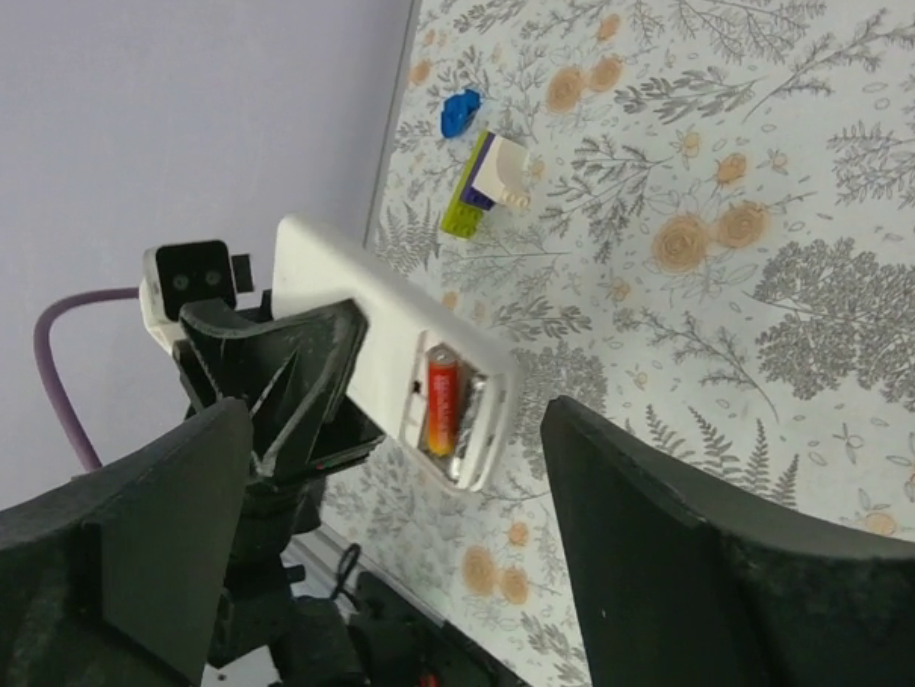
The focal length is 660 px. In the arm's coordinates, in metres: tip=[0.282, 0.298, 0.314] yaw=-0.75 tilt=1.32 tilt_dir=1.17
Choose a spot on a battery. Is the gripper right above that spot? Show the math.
Battery: at (443, 362)
Going straight down, the gripper lands at: (899, 460)
Gap right in the picture ≈ -0.033 m
Gap up in the picture ≈ 0.022 m
Picture right, in the arm's axes = (cos(yaw), sin(yaw)) = (cos(-0.75), sin(-0.75)) = (0.732, -0.682)
Picture up, in the arm's axes = (-sin(yaw), cos(yaw)) = (0.682, 0.732)
Move = gap right · picture right + gap up · picture up = -0.033 · (0.732, -0.682) + 0.022 · (0.682, 0.732) = (-0.009, 0.039) m
Target = tip + move = (0.282, 0.298) + (-0.009, 0.039) = (0.273, 0.337) m
Length of the move = √((-0.009)² + 0.039²) = 0.040 m
Lined up (within 0.02 m)? 0.040 ≥ 0.02, so no
